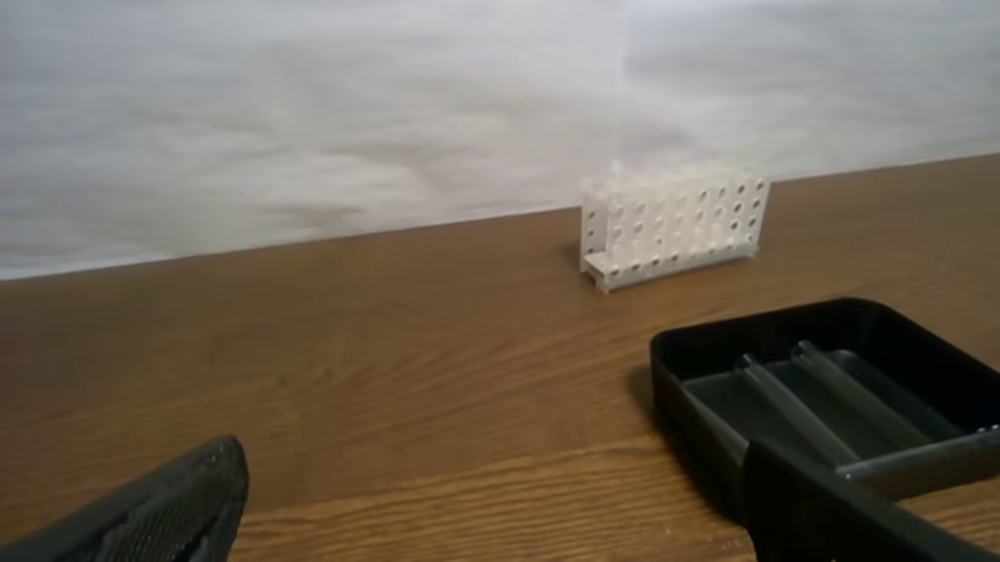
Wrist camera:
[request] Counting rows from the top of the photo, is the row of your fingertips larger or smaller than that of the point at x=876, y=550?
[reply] The row number is smaller for the fingertips.
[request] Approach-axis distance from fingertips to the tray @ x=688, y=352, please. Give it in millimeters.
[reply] 232 millimeters in the pointing direction.
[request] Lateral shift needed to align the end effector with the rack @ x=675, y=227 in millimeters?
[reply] For the rack: 152 millimeters to the right.
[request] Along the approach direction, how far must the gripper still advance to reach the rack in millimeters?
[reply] 393 millimeters from the fingertips.
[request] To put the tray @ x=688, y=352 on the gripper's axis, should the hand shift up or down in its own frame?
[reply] Move down.
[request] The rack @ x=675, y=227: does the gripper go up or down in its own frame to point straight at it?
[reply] Go down.
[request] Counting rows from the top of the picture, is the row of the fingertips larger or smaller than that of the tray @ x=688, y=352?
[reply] The row number is larger for the fingertips.
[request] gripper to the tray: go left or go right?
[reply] Looks like right.
